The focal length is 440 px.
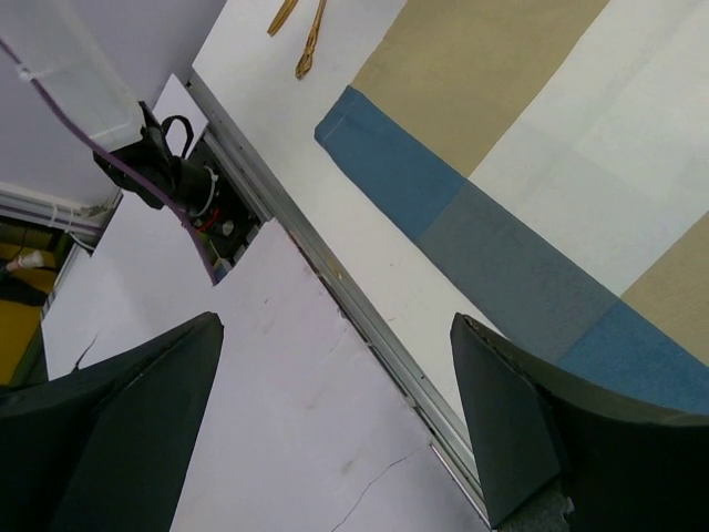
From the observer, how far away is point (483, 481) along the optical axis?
113 millimetres

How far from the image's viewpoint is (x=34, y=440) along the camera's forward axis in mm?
61

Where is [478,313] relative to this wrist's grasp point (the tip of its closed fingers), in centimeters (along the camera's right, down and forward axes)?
(9.5, 1.3, 16.4)

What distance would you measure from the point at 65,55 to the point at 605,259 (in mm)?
442

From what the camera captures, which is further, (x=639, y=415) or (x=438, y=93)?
(x=438, y=93)

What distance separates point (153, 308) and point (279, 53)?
1.284 feet

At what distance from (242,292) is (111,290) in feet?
1.22

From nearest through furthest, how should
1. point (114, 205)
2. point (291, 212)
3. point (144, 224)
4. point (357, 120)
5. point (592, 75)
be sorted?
point (592, 75) → point (357, 120) → point (291, 212) → point (144, 224) → point (114, 205)

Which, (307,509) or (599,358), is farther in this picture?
(307,509)

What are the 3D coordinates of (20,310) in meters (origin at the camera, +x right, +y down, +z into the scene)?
(-2.360, 0.270, 3.026)

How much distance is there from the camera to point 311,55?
1.633 ft

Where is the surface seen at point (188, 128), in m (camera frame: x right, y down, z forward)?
(-0.235, -0.205, 0.611)

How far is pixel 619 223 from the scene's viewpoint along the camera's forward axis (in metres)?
0.26

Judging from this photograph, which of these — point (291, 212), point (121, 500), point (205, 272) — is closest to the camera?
point (121, 500)

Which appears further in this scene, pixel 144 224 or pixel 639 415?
pixel 144 224

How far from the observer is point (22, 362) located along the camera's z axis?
3.02m

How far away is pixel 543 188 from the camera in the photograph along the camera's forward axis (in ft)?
0.98

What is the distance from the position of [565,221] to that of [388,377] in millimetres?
175

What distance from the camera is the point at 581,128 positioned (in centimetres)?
28.8

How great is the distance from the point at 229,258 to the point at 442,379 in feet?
1.02

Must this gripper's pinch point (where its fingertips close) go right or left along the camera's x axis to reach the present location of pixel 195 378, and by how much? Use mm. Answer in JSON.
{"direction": "left", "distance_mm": 39}

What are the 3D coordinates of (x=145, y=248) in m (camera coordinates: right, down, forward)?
(-0.328, -0.037, 0.676)

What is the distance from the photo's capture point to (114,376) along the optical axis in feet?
0.29

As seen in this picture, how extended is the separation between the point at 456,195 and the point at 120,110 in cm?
32.5

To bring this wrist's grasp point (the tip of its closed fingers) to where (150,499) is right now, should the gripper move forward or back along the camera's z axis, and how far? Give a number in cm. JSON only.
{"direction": "back", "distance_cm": 5.3}

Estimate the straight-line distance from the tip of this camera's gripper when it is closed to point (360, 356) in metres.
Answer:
0.23

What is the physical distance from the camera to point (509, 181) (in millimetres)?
314
